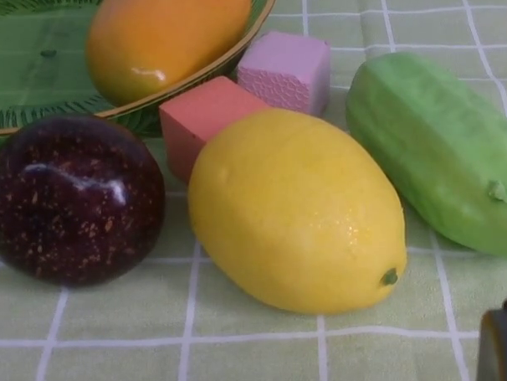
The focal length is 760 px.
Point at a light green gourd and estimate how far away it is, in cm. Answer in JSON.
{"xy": [463, 162], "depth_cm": 29.1}
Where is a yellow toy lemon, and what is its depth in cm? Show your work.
Pixel: (295, 203)
Opposite edges: (217, 135), (382, 300)
Apparent span = √((382 - 217)² + (300 - 135)²) = 233 px
Actual span ≈ 8.6 cm
Depth = focal length · actual span / apparent span = 760 · 8.6 / 233 = 28.1 cm
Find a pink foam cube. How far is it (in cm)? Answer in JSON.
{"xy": [284, 68], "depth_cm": 35.1}
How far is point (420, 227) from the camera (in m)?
0.32
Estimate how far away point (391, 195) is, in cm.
28.0
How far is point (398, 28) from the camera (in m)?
0.45
